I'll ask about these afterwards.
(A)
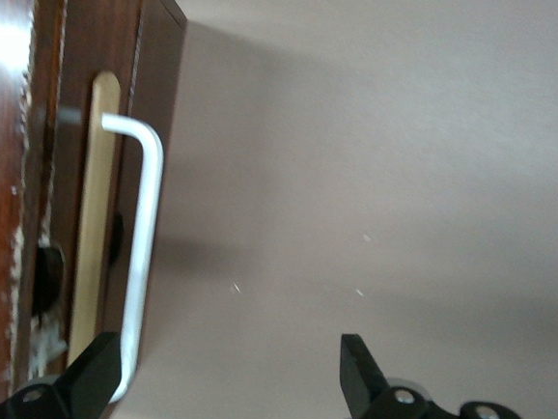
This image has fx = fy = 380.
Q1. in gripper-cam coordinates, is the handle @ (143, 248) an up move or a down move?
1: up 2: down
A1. 1

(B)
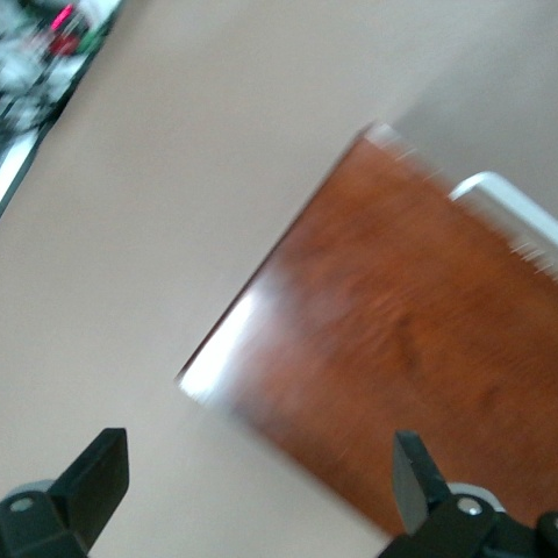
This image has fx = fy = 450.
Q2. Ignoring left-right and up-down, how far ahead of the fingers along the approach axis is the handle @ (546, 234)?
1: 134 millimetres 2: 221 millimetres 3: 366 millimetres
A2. 2

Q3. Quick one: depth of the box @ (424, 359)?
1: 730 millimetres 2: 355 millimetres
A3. 2

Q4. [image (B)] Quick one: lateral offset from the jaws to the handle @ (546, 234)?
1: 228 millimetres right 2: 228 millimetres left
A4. 1

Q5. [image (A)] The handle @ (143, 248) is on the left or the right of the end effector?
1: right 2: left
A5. 2

